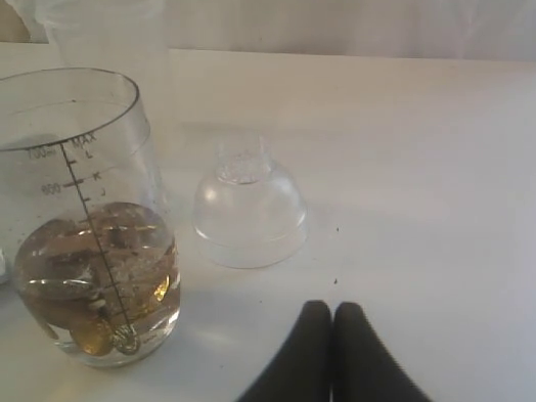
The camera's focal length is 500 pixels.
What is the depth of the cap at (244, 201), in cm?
37.2
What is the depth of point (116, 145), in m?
0.224
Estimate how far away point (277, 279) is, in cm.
35.6
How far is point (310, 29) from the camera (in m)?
0.711
